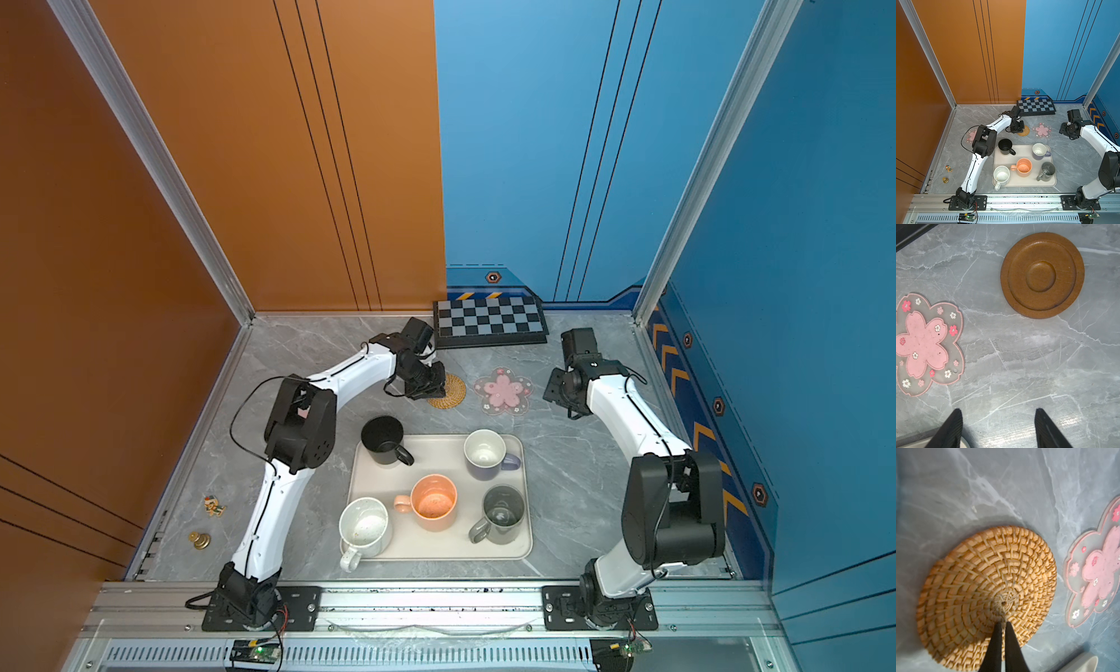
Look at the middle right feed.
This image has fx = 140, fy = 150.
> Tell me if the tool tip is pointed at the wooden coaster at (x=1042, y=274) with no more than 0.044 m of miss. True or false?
False
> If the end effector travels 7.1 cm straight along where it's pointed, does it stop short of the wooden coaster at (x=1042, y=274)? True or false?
True
